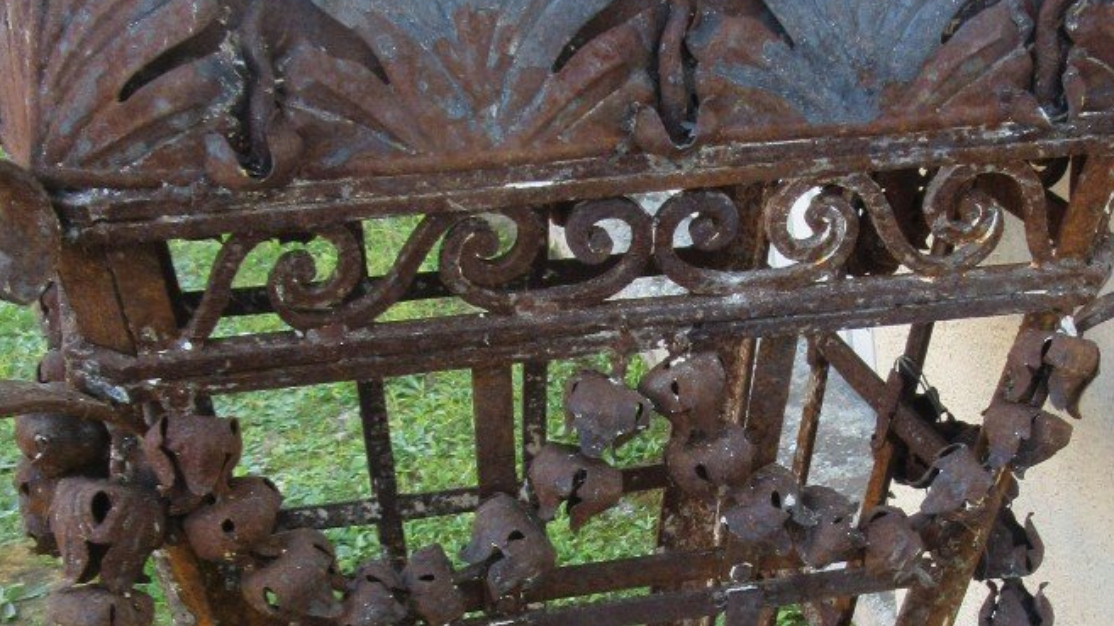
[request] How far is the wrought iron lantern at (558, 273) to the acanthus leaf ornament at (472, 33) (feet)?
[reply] 0.6
